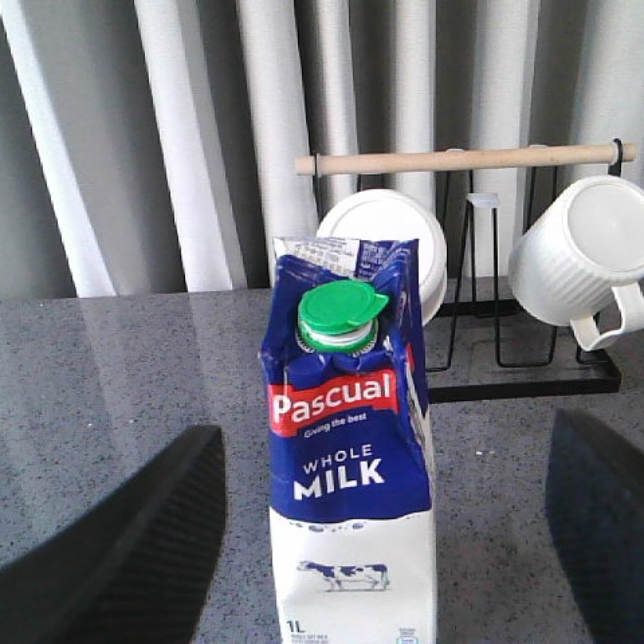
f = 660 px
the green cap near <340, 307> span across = 2.9 centimetres
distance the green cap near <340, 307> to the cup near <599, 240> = 23.4 centimetres
